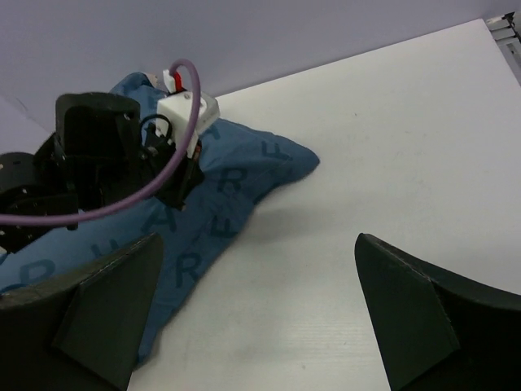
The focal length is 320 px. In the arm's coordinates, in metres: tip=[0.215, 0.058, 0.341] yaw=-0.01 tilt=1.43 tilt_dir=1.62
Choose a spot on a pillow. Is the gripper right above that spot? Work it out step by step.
Pillow: pixel (247, 162)
Where the gripper would land: (363, 334)
Offset right in the image: about -0.139 m
Offset up in the image: about 0.273 m
Image right, in the arm's axes = (cos(yaw), sin(yaw)) = (cos(-0.01), sin(-0.01)) = (1.000, -0.010)
Image up, in the arm's axes = (-sin(yaw), cos(yaw)) = (0.010, 1.000)
Move = offset right * image right + offset up * image up = -0.139 * (1.000, -0.010) + 0.273 * (0.010, 1.000) = (-0.136, 0.274) m
New position = tip + move = (0.215, 0.058) + (-0.136, 0.274) = (0.079, 0.332) m
Distance to move = sqrt((-0.136)^2 + 0.274^2) = 0.306 m
Lined up (within 0.02 m)? 0.306 >= 0.02, so no
